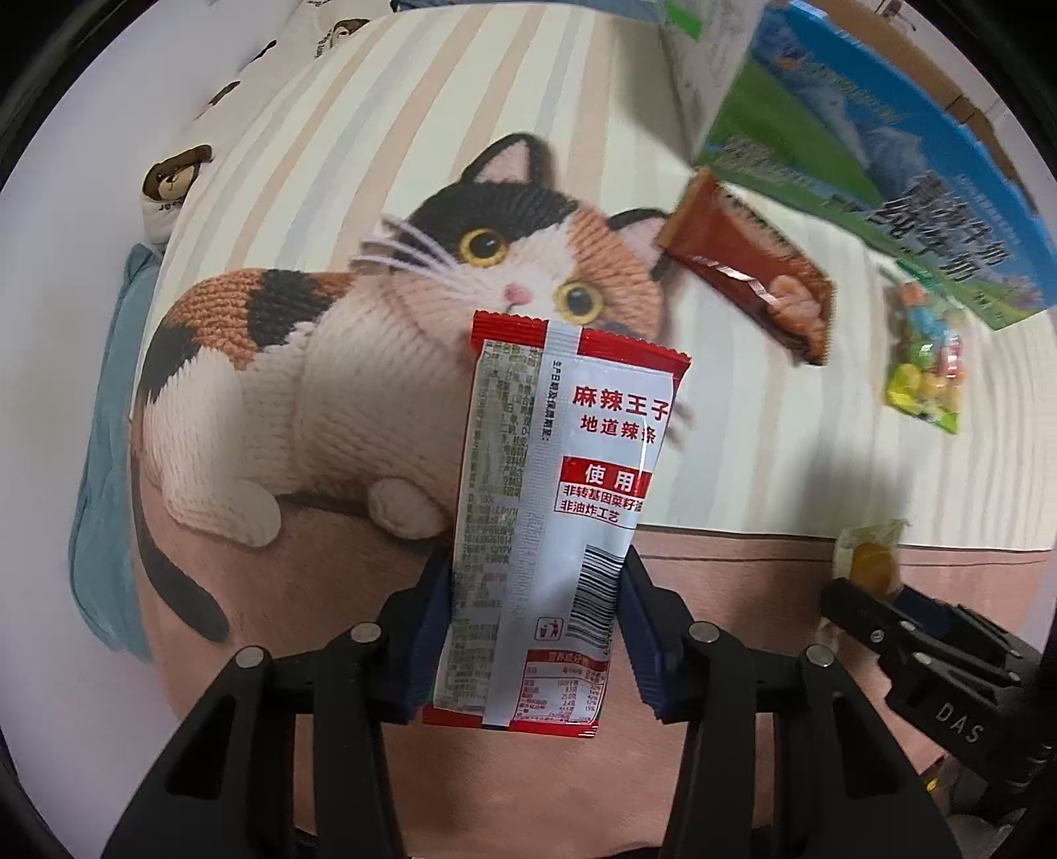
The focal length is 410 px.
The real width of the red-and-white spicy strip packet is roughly 1.8in.
